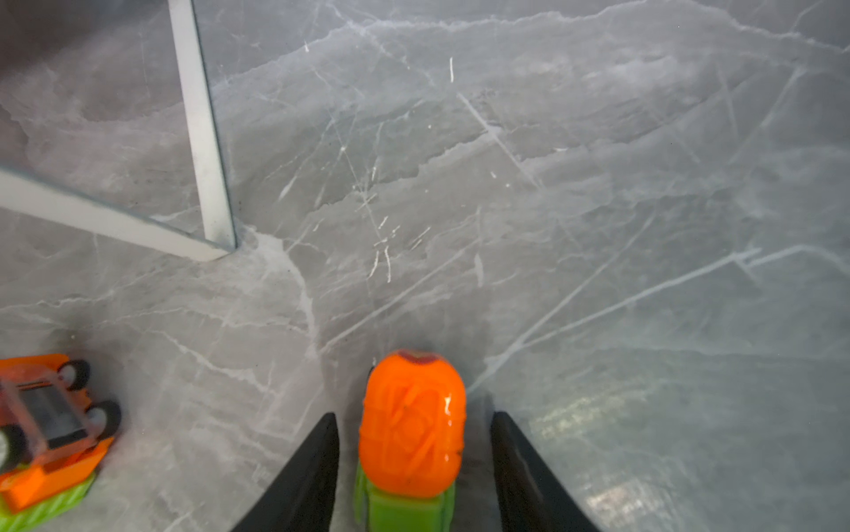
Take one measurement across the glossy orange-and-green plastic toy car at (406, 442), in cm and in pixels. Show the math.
Real span ~ 2.5 cm
Opposite edges: (359, 438), (463, 448)
Span in the image = sqrt((463 - 359)**2 + (448 - 438)**2) = 104 px
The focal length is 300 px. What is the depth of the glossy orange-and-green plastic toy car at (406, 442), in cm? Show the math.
Depth = focal length * real span / span in the image = 300 * 2.5 / 104 = 7.2 cm
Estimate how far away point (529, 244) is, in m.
0.111
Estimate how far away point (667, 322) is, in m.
0.100
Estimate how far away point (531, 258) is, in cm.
11.0
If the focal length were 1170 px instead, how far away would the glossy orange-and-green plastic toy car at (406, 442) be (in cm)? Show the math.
Depth = focal length * real span / span in the image = 1170 * 2.5 / 104 = 28.1 cm
